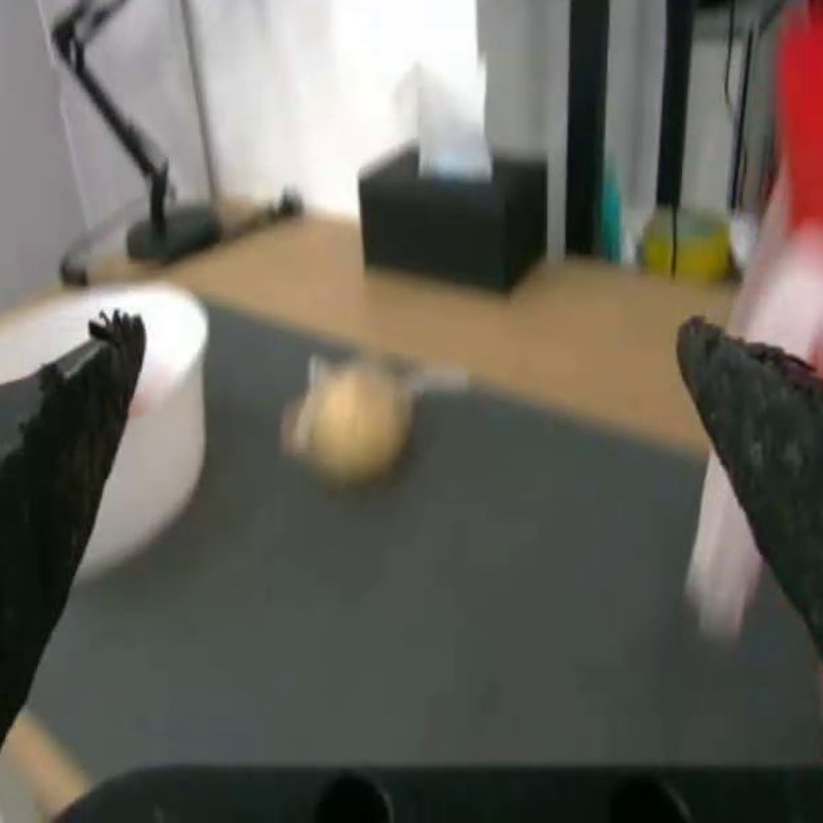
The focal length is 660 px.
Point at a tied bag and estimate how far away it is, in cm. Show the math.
Pixel: (349, 427)
Opposite edges: (302, 395), (406, 445)
Size in the image = √((406 − 302)² + (445 − 395)²) = 115 px
True size ≈ 9.2 cm
Distance from the camera = focal length × true size ÷ size in the image = 660 × 9.2 ÷ 115 = 52.8 cm
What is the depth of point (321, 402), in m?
0.54
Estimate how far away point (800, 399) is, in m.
0.09
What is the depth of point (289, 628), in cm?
44.0
